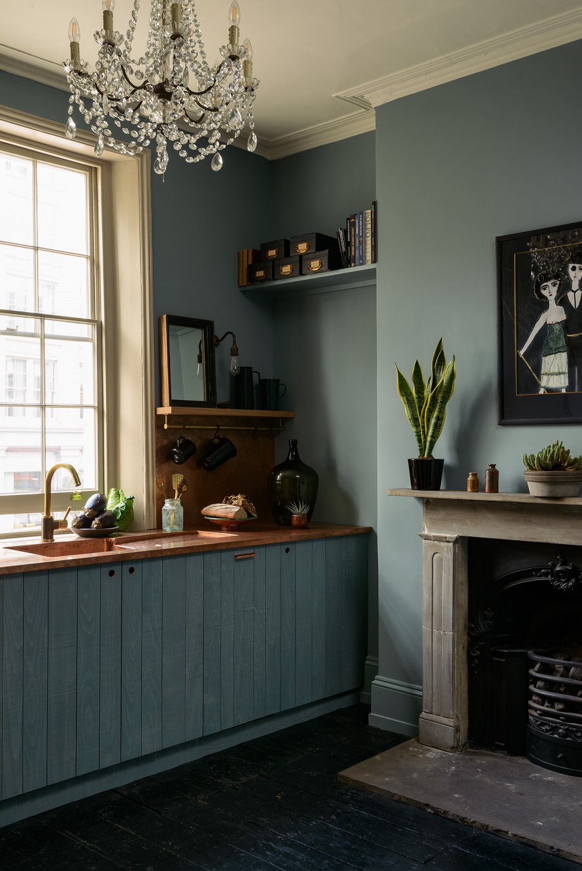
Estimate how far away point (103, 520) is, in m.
3.471
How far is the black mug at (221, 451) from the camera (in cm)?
411.7
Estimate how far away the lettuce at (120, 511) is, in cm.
373.0
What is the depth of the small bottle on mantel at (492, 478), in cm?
317.4
